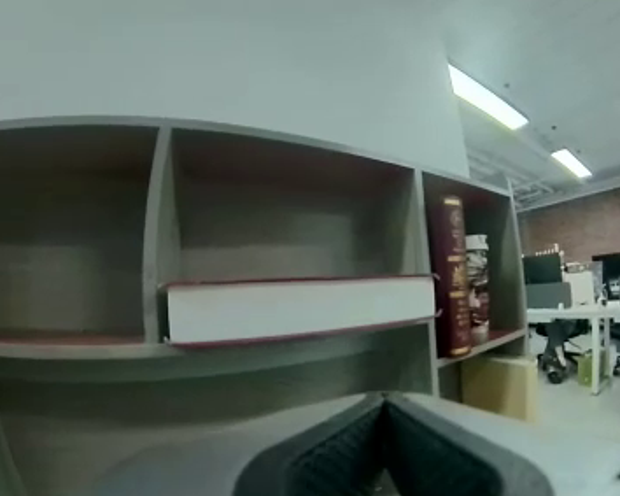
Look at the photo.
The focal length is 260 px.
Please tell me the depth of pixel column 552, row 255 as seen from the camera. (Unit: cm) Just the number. 169.6
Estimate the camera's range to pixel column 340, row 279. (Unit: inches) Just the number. 9.7
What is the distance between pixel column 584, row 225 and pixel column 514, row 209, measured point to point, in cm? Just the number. 486.2
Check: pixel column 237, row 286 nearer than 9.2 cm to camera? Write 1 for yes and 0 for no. 0
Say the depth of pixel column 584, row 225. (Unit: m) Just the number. 2.917
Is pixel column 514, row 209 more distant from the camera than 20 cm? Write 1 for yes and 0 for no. 1
